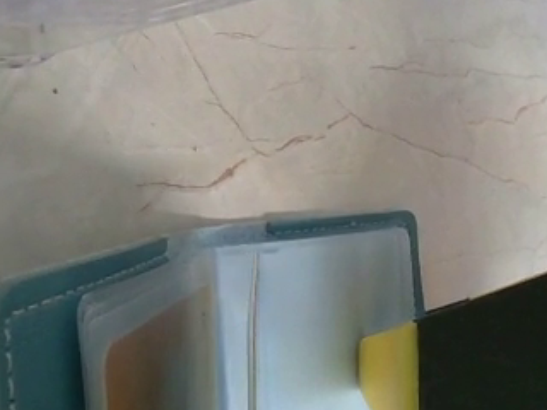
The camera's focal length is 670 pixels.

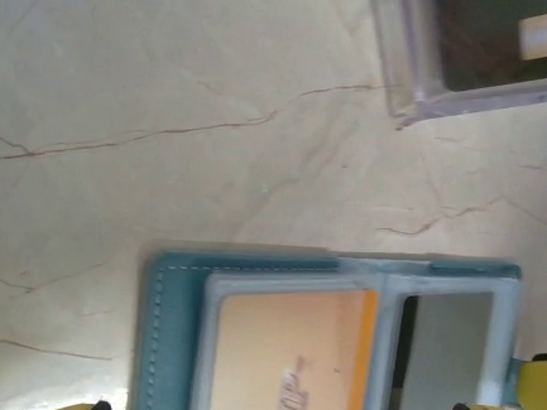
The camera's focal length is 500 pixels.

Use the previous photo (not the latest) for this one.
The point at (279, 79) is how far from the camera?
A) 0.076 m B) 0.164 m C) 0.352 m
B
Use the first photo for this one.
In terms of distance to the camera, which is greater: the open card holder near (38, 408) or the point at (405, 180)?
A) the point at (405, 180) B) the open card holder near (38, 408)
A
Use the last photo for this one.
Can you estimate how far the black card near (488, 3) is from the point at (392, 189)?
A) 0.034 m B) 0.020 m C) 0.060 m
C
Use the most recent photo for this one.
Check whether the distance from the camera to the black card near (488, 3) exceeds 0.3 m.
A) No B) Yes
A
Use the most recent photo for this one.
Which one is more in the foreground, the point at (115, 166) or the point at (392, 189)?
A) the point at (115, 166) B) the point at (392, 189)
A
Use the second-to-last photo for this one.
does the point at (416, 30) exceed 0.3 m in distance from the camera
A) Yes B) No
B
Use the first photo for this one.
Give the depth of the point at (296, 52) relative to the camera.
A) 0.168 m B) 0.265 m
A
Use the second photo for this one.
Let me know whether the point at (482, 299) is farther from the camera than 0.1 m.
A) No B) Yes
B
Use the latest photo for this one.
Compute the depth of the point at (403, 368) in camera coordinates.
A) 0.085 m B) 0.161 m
B
